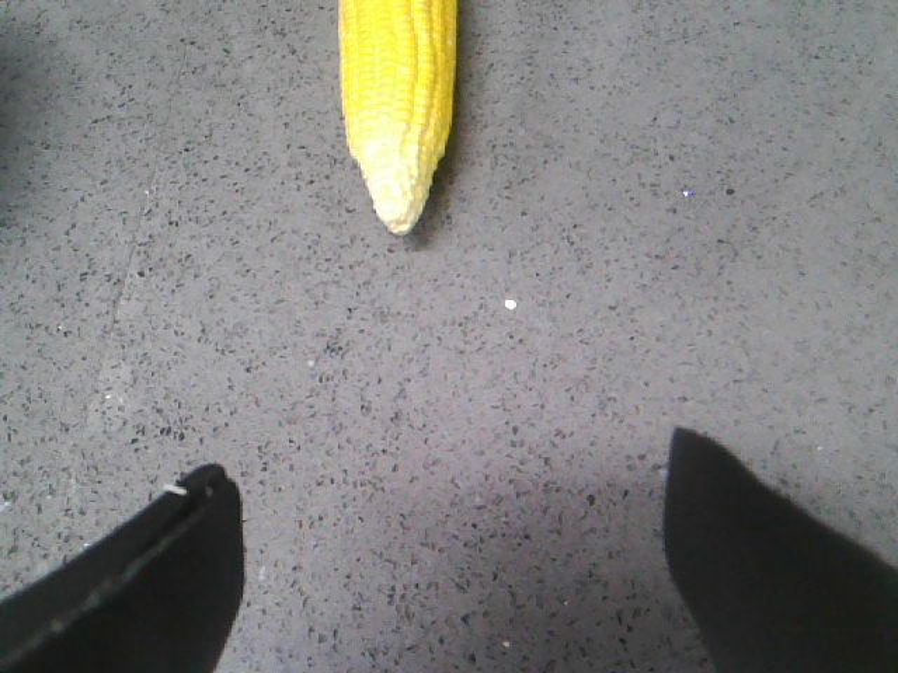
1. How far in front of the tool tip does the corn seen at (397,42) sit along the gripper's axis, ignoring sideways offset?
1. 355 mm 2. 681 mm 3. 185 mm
3
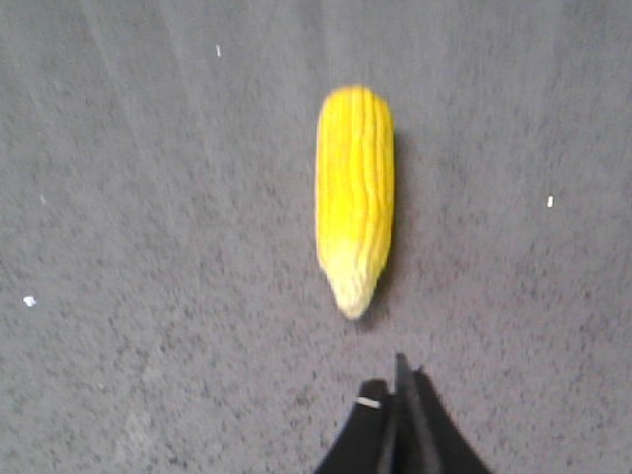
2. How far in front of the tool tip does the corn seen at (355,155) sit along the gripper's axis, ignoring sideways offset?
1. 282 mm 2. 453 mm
1
